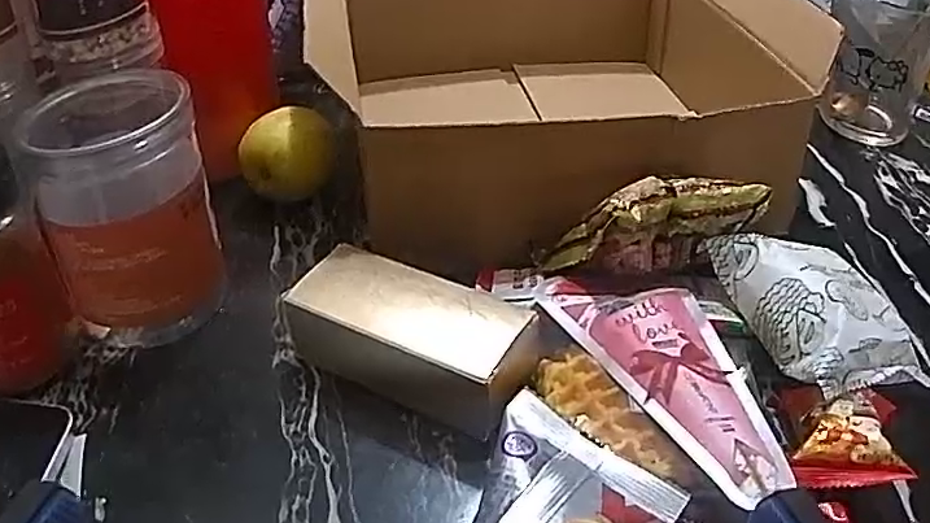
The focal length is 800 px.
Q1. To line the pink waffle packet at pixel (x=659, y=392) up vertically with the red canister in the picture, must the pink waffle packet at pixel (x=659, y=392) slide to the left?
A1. yes

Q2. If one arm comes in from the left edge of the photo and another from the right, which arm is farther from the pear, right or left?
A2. right

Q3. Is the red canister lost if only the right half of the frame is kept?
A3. yes

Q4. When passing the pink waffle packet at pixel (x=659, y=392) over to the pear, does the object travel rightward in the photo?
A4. no

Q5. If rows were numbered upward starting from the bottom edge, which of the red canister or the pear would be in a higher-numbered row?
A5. the red canister

